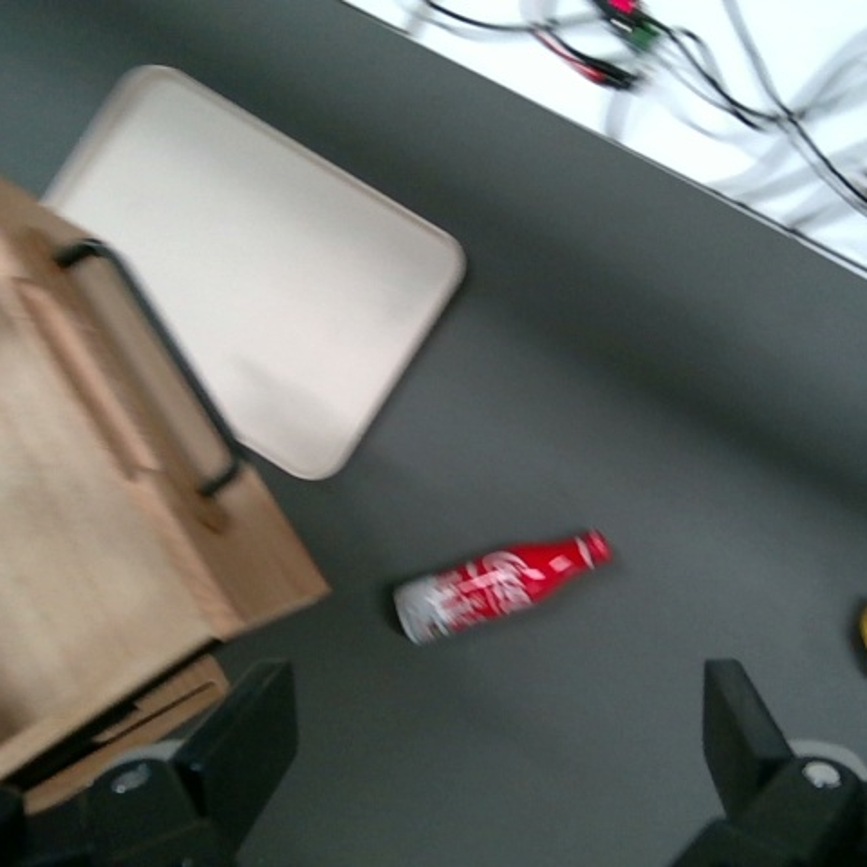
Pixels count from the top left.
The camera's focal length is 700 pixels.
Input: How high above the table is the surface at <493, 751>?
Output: 0.000 m
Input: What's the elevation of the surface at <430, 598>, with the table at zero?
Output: 0.036 m
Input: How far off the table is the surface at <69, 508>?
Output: 0.236 m
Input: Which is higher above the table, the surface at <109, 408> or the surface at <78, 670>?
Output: the surface at <109, 408>
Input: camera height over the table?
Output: 0.653 m
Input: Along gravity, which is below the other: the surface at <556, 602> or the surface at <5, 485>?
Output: the surface at <556, 602>
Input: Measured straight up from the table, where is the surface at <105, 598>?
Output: 0.243 m
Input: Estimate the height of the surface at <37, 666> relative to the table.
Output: 0.235 m
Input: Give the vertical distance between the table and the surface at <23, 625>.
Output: 0.232 m
